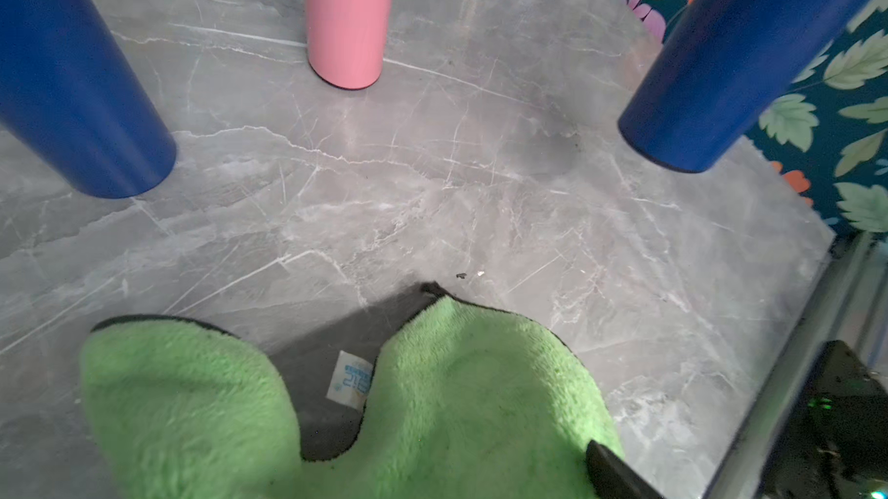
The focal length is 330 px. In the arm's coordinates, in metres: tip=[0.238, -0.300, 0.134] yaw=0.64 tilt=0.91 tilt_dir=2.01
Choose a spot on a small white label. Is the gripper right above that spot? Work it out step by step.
Small white label: at (349, 386)
Spot straight below the gripper: (380, 444)
Offset right in the image ≈ -0.022 m
Offset up in the image ≈ 0.031 m
Image right, in the arm's axes = (cos(yaw), sin(yaw)) = (cos(0.64), sin(0.64)) = (0.802, 0.597)
Image up, in the arm's axes = (-sin(yaw), cos(yaw)) = (-0.597, 0.802)
Move = offset right × image right + offset up × image up = -0.022 × (0.802, 0.597) + 0.031 × (-0.597, 0.802) = (-0.036, 0.012) m
Target = tip + move = (0.238, -0.300) + (-0.036, 0.012) = (0.202, -0.288) m
Length of the move = √((-0.036)² + 0.012²) = 0.038 m
Lined up (within 0.02 m)? 0.038 ≥ 0.02, so no
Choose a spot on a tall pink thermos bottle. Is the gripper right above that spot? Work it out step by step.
Tall pink thermos bottle: at (346, 6)
Spot straight below the gripper: (380, 444)
Offset right in the image ≈ -0.048 m
Offset up in the image ≈ 0.265 m
Image right, in the arm's axes = (cos(yaw), sin(yaw)) = (cos(0.64), sin(0.64)) = (0.802, 0.597)
Image up, in the arm's axes = (-sin(yaw), cos(yaw)) = (-0.597, 0.802)
Move = offset right × image right + offset up × image up = -0.048 × (0.802, 0.597) + 0.265 × (-0.597, 0.802) = (-0.197, 0.184) m
Target = tip + move = (0.238, -0.300) + (-0.197, 0.184) = (0.041, -0.116) m
Length of the move = √((-0.197)² + 0.184²) = 0.270 m
Lined up (within 0.02 m)? 0.270 ≥ 0.02, so no
